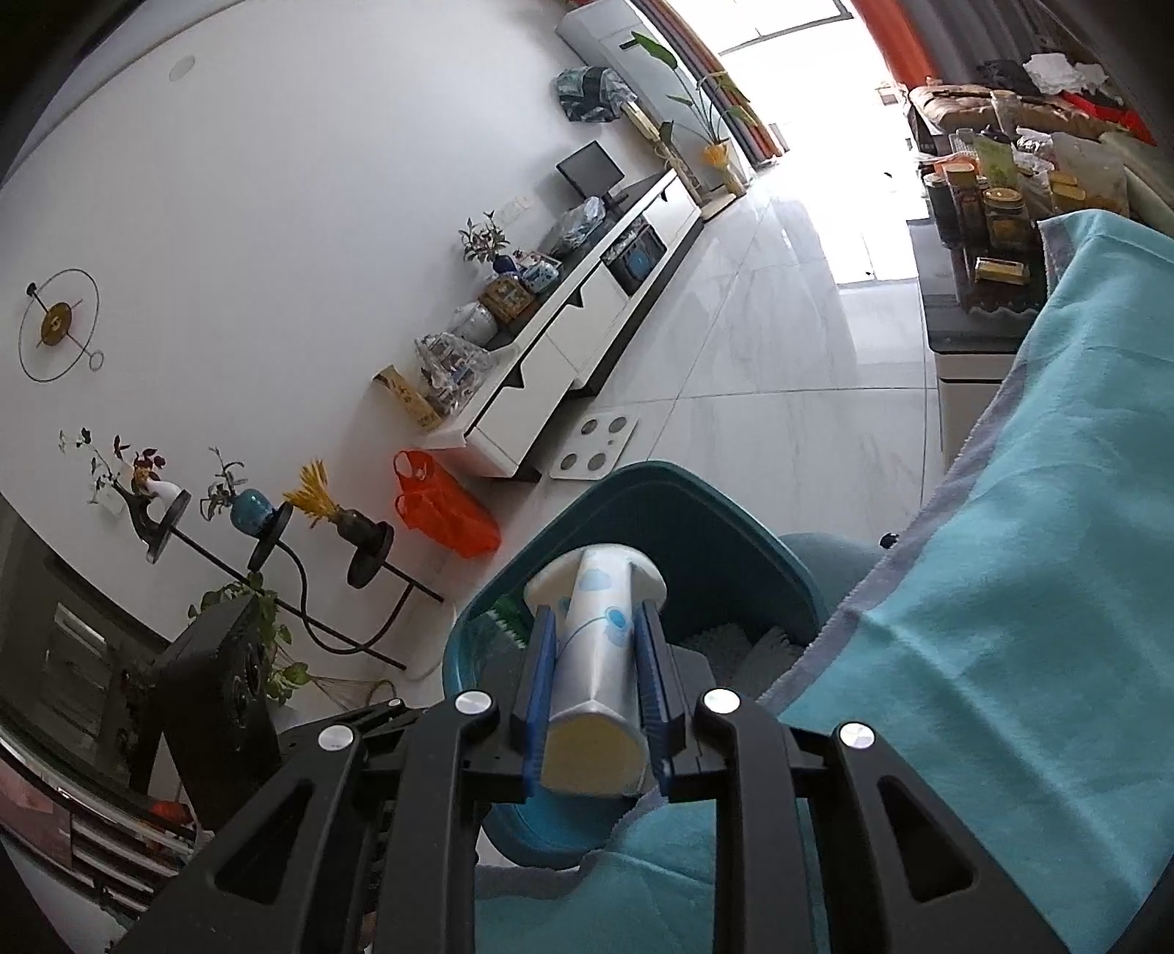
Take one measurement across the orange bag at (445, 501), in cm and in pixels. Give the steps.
Actual size ≈ 20.3 cm
Edges: (419, 529), (461, 486)
Size in pixels = √((461 - 419)² + (529 - 486)²) = 60 px
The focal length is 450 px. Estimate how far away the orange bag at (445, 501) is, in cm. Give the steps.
Depth = focal length · actual size / size in pixels = 450 · 20.3 / 60 = 152.2 cm
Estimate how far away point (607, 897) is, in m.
0.092
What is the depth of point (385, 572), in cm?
150.7
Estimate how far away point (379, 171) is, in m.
1.318
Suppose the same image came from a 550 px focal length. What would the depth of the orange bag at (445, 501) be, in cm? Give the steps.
Depth = focal length · actual size / size in pixels = 550 · 20.3 / 60 = 186.1 cm
